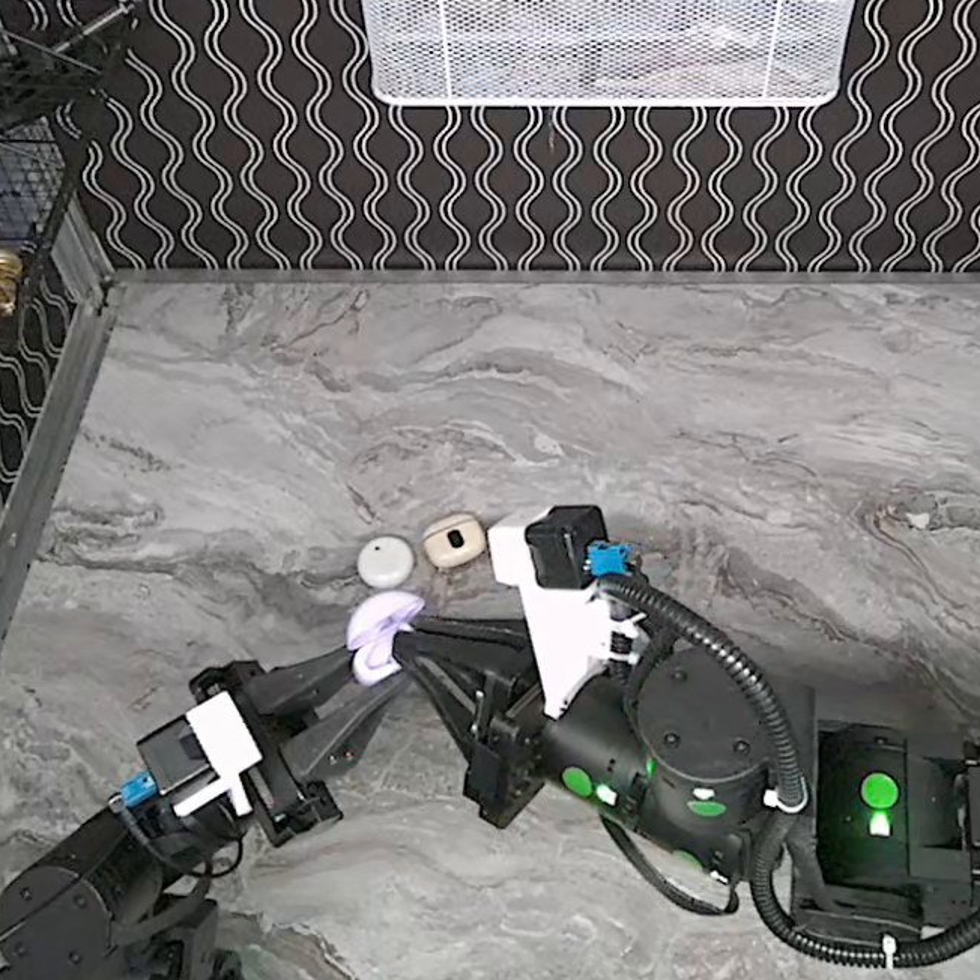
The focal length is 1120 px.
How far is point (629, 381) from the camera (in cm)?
114.6
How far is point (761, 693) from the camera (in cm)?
38.8
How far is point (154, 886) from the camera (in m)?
0.574
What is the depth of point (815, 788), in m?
0.422
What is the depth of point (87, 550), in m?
1.020
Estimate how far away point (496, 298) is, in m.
1.215
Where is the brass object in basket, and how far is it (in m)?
(0, 266), 0.831 m
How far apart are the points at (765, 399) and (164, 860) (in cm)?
71.7
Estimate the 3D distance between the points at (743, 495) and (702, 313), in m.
0.235
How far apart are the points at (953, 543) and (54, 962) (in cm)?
78.5
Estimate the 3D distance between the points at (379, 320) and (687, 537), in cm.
41.2
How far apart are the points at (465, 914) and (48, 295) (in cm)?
77.8
